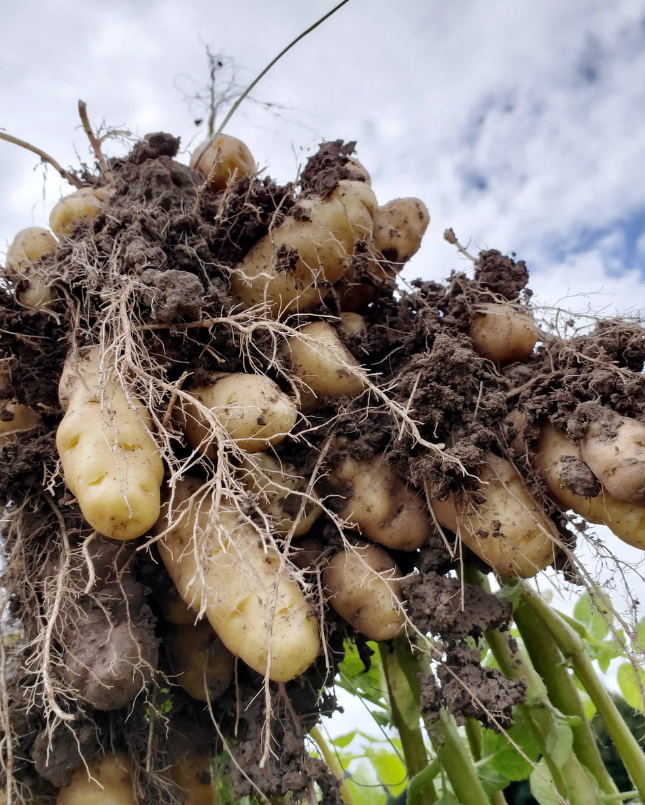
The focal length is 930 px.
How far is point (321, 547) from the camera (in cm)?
47.3
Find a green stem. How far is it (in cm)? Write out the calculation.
Location: (561, 690)
Edges: (519, 603), (609, 793)
Span in pixels = √((609 − 519)² + (793 − 603)²) = 210 px
True span ≈ 11.5 cm
Depth = focal length × true span / span in pixels = 930 × 11.5 / 210 = 50.9 cm
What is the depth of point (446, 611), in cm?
42.6
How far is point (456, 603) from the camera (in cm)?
43.5
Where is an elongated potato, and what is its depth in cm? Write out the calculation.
Location: (237, 585)
Edges: (175, 493), (303, 670)
Span in pixels = √((303 − 175)² + (670 − 493)²) = 218 px
True span ≈ 10.0 cm
Depth = focal length × true span / span in pixels = 930 × 10.0 / 218 = 42.7 cm
